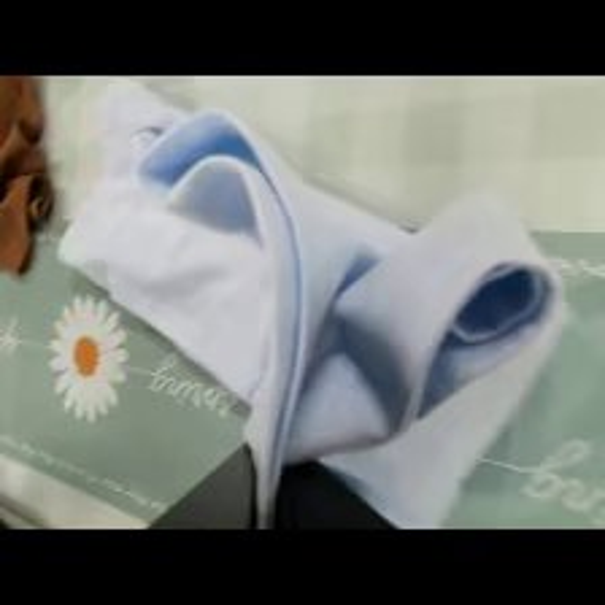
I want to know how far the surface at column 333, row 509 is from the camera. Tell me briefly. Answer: Close to 14.1 cm.
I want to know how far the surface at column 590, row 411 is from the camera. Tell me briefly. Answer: Close to 33.7 cm.
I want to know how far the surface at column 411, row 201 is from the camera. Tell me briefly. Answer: Close to 40.5 cm.
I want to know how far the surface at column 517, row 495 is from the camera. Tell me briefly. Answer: Close to 35.8 cm.
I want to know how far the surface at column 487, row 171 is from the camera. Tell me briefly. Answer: Close to 37.6 cm.
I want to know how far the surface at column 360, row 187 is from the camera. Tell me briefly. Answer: Close to 42.8 cm.
